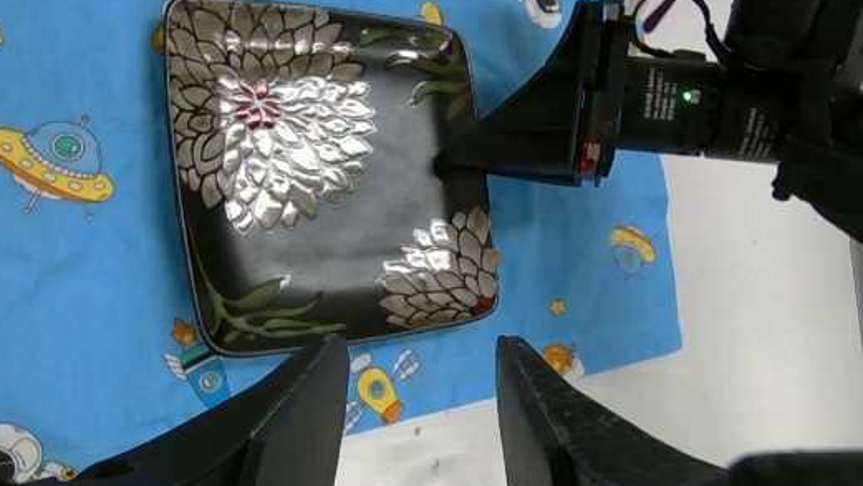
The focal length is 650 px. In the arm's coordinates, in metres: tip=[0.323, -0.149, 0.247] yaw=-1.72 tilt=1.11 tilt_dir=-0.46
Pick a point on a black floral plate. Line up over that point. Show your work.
Black floral plate: pixel (312, 116)
Going straight down, the gripper lands at: (216, 356)
Offset right in the picture ≈ 0.052 m
Offset up in the picture ≈ 0.140 m
Picture right, in the arm's axes = (cos(yaw), sin(yaw)) = (cos(-1.72), sin(-1.72)) = (-0.149, -0.989)
Picture up, in the arm's axes = (-sin(yaw), cos(yaw)) = (0.989, -0.149)
Move = offset right * picture right + offset up * picture up = 0.052 * (-0.149, -0.989) + 0.140 * (0.989, -0.149) = (0.131, -0.072) m
Goal = tip + move = (0.323, -0.149) + (0.131, -0.072) = (0.454, -0.221) m
Length of the move = sqrt(0.131^2 + (-0.072)^2) = 0.149 m
Lined up before the move (within 0.02 m)? 0.149 >= 0.02, so no
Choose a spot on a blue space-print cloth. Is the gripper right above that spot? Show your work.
Blue space-print cloth: pixel (58, 357)
Going straight down, the gripper lands at: (216, 356)
Offset right in the picture ≈ -0.070 m
Offset up in the picture ≈ -0.001 m
Picture right, in the arm's axes = (cos(yaw), sin(yaw)) = (cos(-1.72), sin(-1.72)) = (-0.149, -0.989)
Picture up, in the arm's axes = (-sin(yaw), cos(yaw)) = (0.989, -0.149)
Move = offset right * picture right + offset up * picture up = -0.070 * (-0.149, -0.989) + (-0.001) * (0.989, -0.149) = (0.009, 0.069) m
Goal = tip + move = (0.323, -0.149) + (0.009, 0.069) = (0.332, -0.080) m
Length of the move = sqrt(0.009^2 + 0.069^2) = 0.070 m
Lined up (within 0.02 m)? 0.070 >= 0.02, so no
